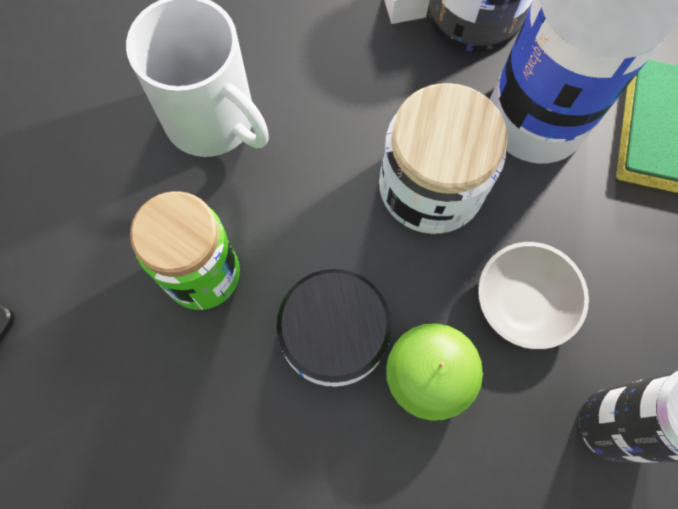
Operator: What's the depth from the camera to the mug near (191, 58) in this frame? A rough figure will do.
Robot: About 56 cm
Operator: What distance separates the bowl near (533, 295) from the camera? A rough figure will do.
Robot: About 53 cm
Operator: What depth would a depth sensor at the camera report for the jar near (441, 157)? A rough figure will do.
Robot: About 46 cm
